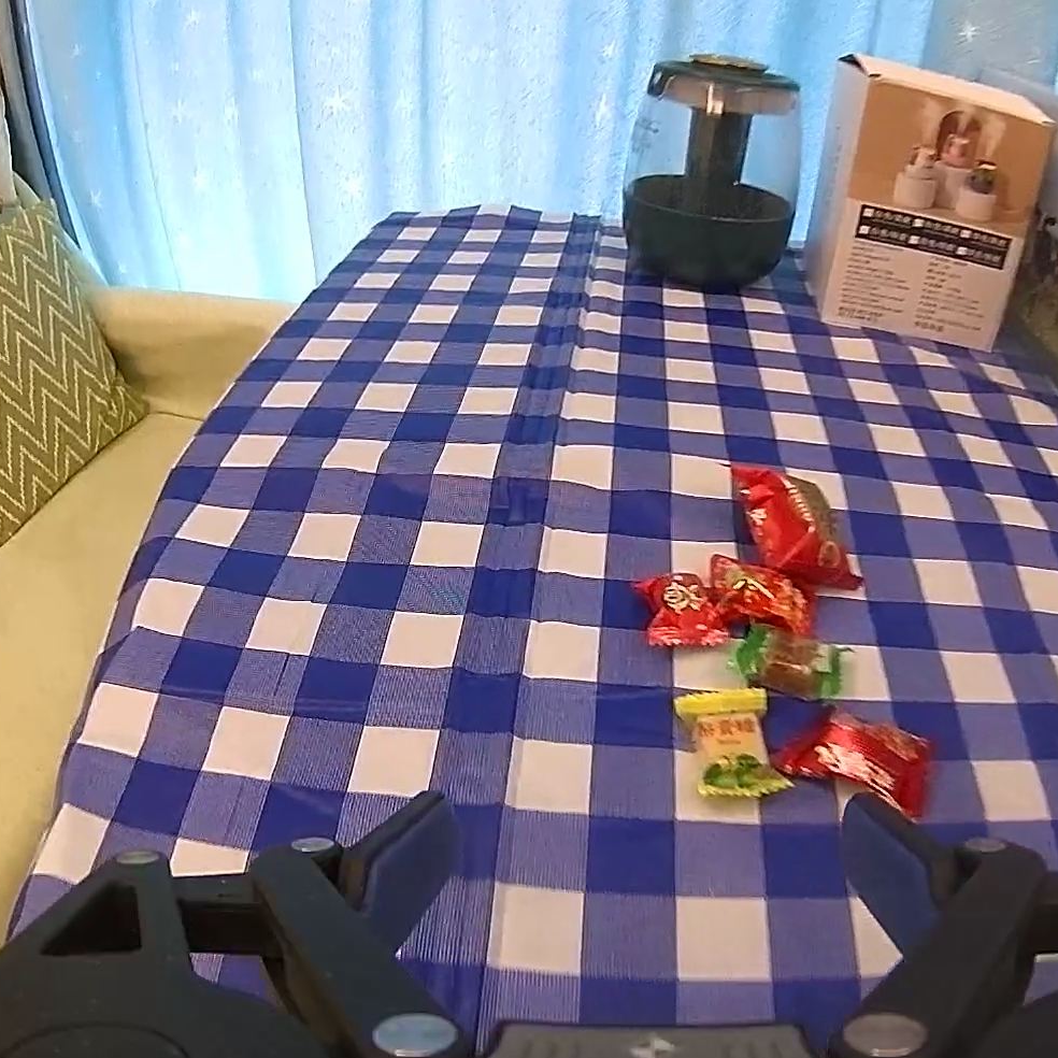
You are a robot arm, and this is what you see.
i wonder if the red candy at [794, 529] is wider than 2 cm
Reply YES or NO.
YES

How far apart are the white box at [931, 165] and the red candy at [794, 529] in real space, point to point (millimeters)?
The distance from the white box at [931, 165] to the red candy at [794, 529] is 310 mm.

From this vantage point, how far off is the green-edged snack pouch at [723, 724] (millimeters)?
The green-edged snack pouch at [723, 724] appears at a camera distance of 273 mm.

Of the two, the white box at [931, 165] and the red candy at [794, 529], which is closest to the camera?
Between the red candy at [794, 529] and the white box at [931, 165], the nearer to the camera turns out to be the red candy.

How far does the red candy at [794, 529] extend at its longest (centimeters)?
The actual length of the red candy at [794, 529] is close to 5.4 cm.

